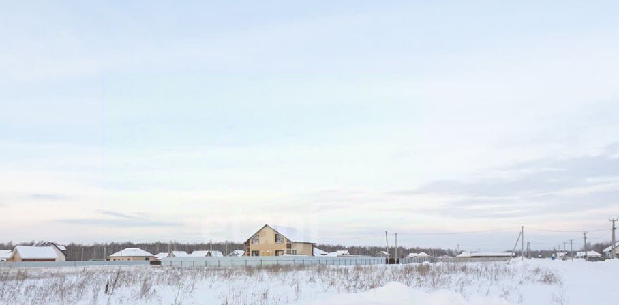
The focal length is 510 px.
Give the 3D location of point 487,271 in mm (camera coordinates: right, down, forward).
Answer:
(9543, 6445, 28925)

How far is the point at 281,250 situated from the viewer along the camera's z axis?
6269 centimetres

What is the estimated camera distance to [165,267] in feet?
138

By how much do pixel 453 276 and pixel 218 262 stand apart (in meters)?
29.8

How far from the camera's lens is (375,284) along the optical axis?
17.9 metres

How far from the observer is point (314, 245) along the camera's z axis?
74.9m

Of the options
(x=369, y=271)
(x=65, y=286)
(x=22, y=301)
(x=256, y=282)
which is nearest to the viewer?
(x=22, y=301)

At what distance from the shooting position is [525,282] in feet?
69.8

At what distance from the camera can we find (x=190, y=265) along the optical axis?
48934 millimetres

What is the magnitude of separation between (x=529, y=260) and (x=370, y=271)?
132ft

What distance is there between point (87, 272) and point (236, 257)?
24.3m

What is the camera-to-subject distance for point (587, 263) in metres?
54.1

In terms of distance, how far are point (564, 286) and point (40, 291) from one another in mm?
17913

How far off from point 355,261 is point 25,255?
1970 inches

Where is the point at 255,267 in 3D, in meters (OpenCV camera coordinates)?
(-3.82, 8.06, 35.71)

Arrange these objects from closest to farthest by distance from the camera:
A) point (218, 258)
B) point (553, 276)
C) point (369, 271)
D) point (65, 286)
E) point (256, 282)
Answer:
point (65, 286) < point (256, 282) < point (553, 276) < point (369, 271) < point (218, 258)

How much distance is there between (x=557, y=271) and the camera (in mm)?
32063

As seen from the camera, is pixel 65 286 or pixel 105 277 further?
pixel 105 277

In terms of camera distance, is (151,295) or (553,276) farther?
(553,276)

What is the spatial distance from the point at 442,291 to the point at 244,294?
634 centimetres

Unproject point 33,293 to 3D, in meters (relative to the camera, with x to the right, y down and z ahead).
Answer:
(-8.22, 4.21, 14.60)

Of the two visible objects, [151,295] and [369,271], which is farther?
[369,271]

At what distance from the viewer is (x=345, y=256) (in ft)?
196
